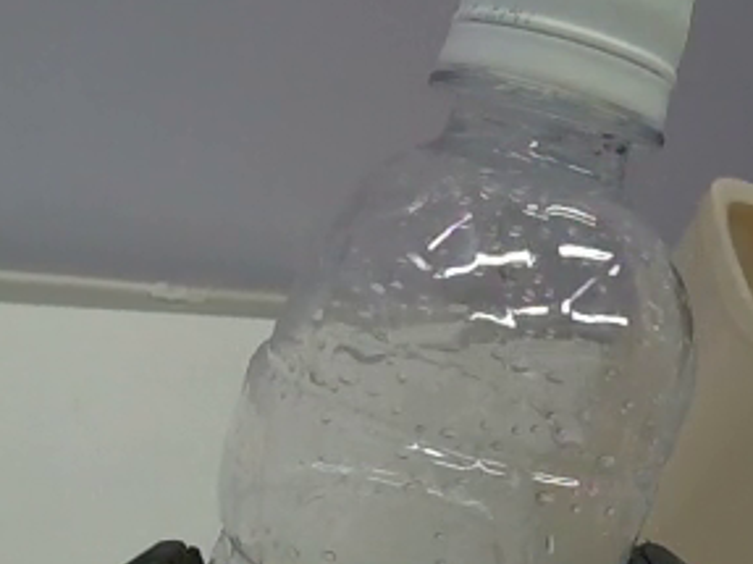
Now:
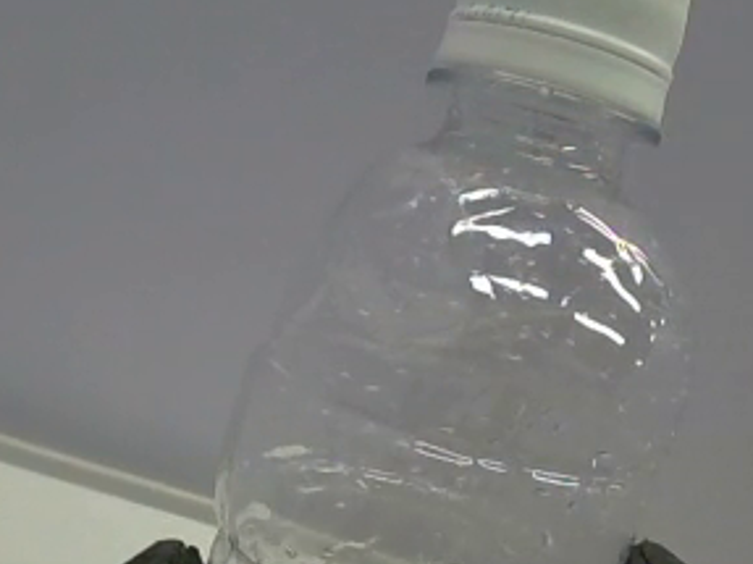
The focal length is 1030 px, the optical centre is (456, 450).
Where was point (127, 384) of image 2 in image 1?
out of view
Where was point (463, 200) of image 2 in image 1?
moved
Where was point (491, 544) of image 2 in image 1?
moved
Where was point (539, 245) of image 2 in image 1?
moved
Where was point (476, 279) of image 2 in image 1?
moved
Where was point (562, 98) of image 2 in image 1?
moved
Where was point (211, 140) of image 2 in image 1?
out of view
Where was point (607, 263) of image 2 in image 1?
moved
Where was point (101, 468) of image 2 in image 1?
out of view
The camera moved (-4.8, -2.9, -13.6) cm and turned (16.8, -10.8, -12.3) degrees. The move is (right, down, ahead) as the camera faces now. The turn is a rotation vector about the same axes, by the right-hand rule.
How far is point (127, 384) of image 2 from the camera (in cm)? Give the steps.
In image 1: out of view, so can't triangulate
Estimated depth ~ 79.5 cm
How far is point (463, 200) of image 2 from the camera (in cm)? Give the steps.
In image 1: it moved, so can't triangulate
Estimated depth ~ 12.3 cm
